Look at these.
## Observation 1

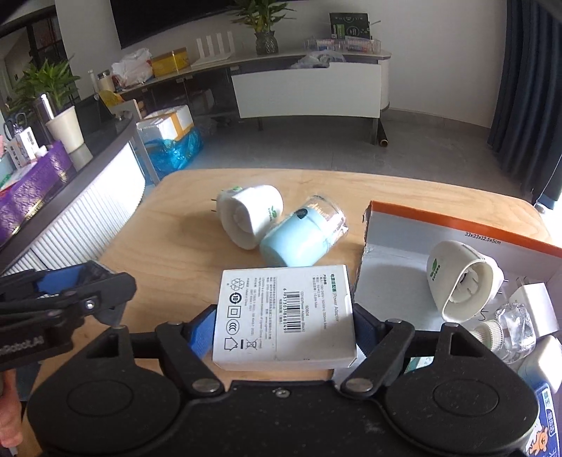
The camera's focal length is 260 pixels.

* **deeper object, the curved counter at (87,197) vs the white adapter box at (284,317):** the curved counter
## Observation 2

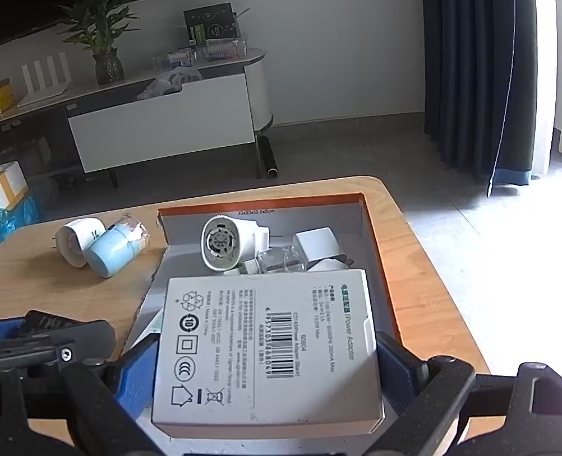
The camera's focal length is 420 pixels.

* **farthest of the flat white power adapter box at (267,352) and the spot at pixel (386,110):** the spot at pixel (386,110)
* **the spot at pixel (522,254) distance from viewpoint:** 100.0 centimeters
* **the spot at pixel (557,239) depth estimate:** 103.3 centimeters
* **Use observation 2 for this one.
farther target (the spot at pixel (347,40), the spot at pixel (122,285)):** the spot at pixel (347,40)
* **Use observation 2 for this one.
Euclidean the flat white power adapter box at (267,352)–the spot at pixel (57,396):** 5.9 centimeters
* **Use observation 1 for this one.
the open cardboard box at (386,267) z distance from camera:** 21.9 centimeters
